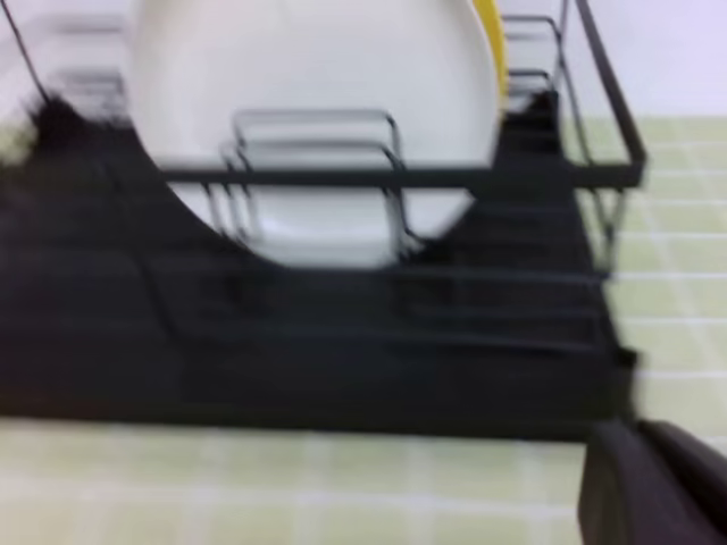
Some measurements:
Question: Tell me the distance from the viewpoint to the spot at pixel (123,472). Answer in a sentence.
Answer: The spot at pixel (123,472) sits about 0.374 m away.

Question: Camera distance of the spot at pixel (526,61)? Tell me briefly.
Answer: Approximately 0.516 m.

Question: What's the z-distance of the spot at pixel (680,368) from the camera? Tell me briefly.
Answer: Roughly 0.351 m from the viewpoint.

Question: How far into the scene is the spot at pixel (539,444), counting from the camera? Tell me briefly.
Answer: Somewhere near 0.328 m.

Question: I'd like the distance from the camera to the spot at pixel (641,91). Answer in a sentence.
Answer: It's about 0.542 m away.

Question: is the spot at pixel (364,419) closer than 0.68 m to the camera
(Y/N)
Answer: Y

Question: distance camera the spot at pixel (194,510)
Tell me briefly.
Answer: Roughly 0.343 m.

